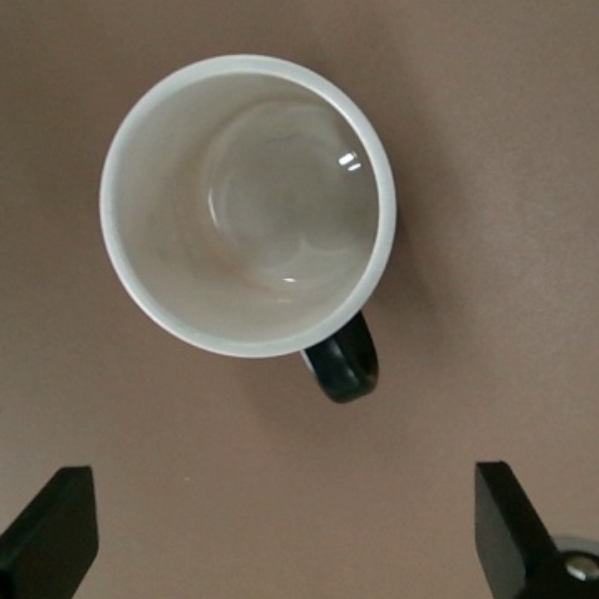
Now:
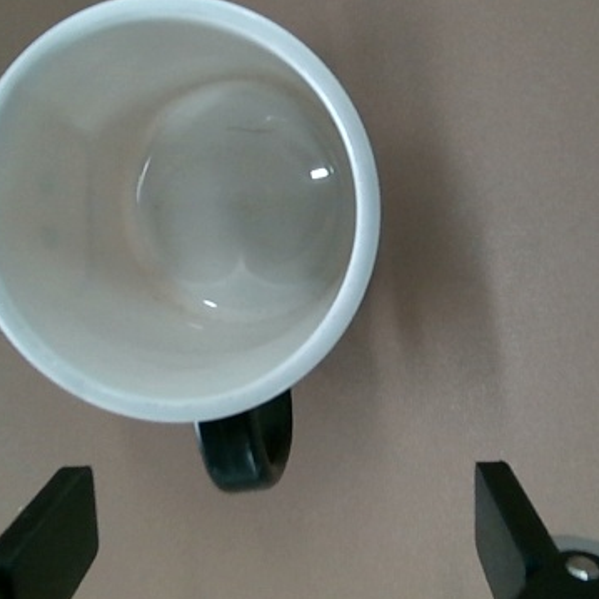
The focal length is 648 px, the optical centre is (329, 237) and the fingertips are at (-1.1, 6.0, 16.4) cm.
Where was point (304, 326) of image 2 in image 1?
[359, 272]
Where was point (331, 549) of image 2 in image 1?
[435, 447]
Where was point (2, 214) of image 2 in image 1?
[132, 244]
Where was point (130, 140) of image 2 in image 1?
[196, 171]
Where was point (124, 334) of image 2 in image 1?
[234, 311]
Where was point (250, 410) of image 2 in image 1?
[336, 335]
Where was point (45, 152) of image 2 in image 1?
[146, 194]
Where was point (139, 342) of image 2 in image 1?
[246, 314]
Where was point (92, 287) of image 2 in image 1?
[201, 285]
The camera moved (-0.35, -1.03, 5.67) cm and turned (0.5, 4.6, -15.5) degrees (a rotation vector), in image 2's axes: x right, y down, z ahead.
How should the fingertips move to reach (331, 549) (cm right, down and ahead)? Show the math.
Same point in image 1: (435, 447)
Lens distortion: small
Corrected for the turn = (435, 447) rotated by (-0.5, -4.6, 15.5) degrees = (323, 466)
Shift in y = 466 - 549 = -83 px
Pixels from centre = 466 - 237 = 229 px
Depth = (focal length * move down - pixels from centre * move ahead) / shift = (648 * (-1.03) - 229 * 5.67) / (-83) = (-667.44 - 1298.43) / (-83) = -1965.87 / (-83) = 23.7 cm
Right of the camera = (x - centre x) * depth / focal length = (331 - 329) * 23.7 / 648 = 0.1 cm
Down from the camera = (y - centre y) * depth / focal length = (549 - 237) * 23.7 / 648 = 11.4 cm
Offset = (right, down, depth) - fingertips = (0.1, 11.4, 23.7) - (-1.1, 6.0, 16.4) = (1.2, 5.4, 7.3) cm
Would closing now pinch that exact spot? no
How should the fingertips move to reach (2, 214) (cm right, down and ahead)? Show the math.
Same point in image 1: (132, 244)
Lens distortion: small
Corrected for the turn = (132, 244) rotated by (-0.5, -4.6, 15.5) degrees = (79, 188)
Shift in x = 79 - 2 = 77 px
Pixels from centre = 79 - 329 = -250 px
Depth = (focal length * move right - pixels from centre * move ahead) / shift = (648 * (-0.35) - (-250) * 5.67) / 77 = (-226.8 - (-1417.5)) / 77 = 1190.7 / 77 = 15.5 cm
Right of the camera = (x - centre x) * depth / focal length = (2 - 329) * 15.5 / 648 = -7.8 cm
Down from the camera = (y - centre y) * depth / focal length = (214 - 237) * 15.5 / 648 = -0.6 cm
Offset = (right, down, depth) - fingertips = (-7.8, -0.6, 15.5) - (-1.1, 6.0, 16.4) = (-6.7, -6.6, -0.9) cm
Would closing now pinch that exact spot? no
